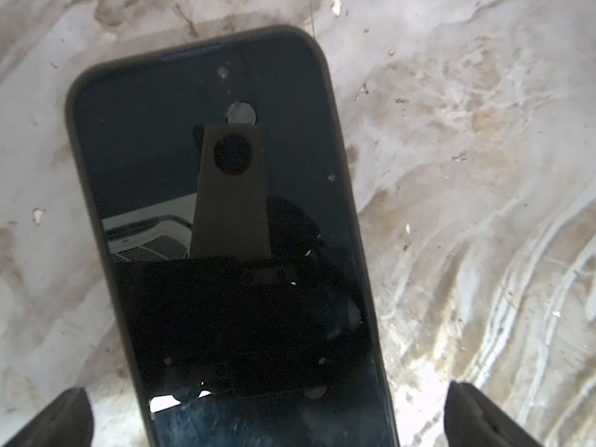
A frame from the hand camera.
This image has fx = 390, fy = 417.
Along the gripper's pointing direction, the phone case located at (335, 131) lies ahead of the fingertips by 5 cm.
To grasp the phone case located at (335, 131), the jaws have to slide right.
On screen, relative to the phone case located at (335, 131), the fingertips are lower.
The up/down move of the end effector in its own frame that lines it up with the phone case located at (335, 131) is 5 cm up.
